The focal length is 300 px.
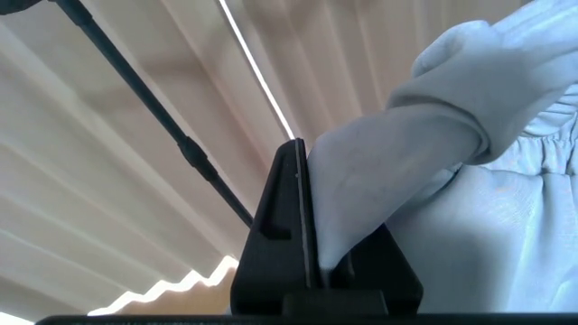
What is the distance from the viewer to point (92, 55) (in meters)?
0.556

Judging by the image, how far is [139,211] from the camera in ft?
2.845

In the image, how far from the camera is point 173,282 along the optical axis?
1131mm

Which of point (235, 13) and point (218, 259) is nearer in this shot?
point (235, 13)

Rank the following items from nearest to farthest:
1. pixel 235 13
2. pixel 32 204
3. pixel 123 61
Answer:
pixel 123 61 → pixel 235 13 → pixel 32 204

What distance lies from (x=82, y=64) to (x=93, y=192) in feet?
1.241

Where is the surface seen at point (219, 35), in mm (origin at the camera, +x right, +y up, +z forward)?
(-127, 250, 566)

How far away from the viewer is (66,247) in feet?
3.025

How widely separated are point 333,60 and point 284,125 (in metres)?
0.190

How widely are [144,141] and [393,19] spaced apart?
62.9 centimetres

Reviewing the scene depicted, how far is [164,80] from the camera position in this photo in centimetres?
61.9

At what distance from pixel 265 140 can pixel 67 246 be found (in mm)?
728

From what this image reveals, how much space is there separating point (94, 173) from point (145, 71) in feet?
1.113

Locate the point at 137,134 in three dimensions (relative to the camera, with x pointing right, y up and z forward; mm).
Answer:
(-346, 70, 688)

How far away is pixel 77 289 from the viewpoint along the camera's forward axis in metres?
1.081

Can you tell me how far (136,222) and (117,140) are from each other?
31.6 centimetres

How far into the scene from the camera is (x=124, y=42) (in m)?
0.555

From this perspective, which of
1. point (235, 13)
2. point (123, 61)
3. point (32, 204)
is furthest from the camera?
point (32, 204)

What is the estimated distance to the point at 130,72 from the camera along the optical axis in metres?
0.380

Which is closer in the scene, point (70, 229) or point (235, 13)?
point (235, 13)

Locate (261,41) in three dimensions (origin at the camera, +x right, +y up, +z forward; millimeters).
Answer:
(-45, 243, 575)

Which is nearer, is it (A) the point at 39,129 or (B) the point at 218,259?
(A) the point at 39,129

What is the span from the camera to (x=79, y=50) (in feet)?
1.796
